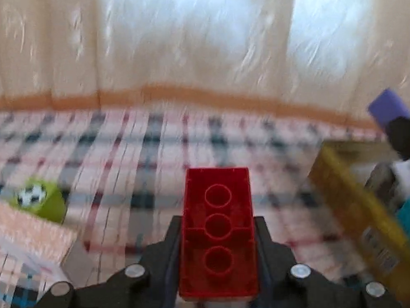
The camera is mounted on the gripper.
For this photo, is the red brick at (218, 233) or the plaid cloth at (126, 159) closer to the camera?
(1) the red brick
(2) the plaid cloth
1
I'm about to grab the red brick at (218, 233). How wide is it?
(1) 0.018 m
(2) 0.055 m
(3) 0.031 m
3
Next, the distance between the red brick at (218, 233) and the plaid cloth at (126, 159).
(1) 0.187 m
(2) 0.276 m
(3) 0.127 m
1
